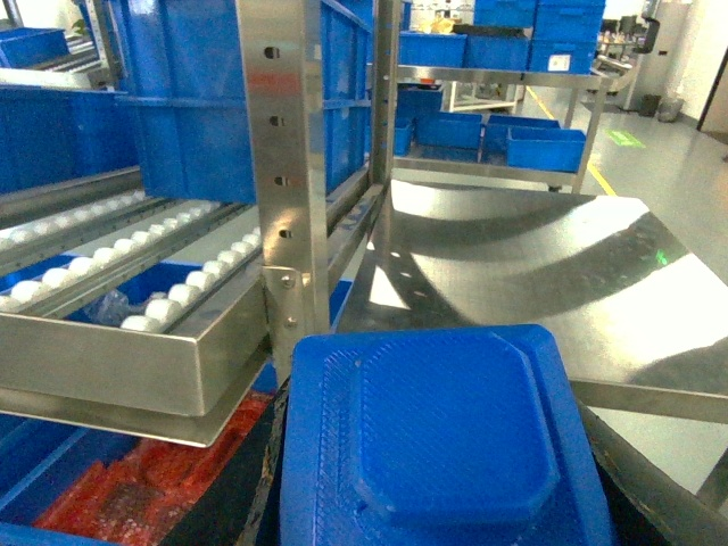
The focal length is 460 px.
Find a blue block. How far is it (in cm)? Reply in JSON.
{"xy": [444, 445], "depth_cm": 6.5}
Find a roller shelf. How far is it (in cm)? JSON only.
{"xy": [138, 369], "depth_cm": 33.8}
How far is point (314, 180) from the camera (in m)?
0.40
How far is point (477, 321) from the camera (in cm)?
57.9
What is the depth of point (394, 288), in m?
0.65
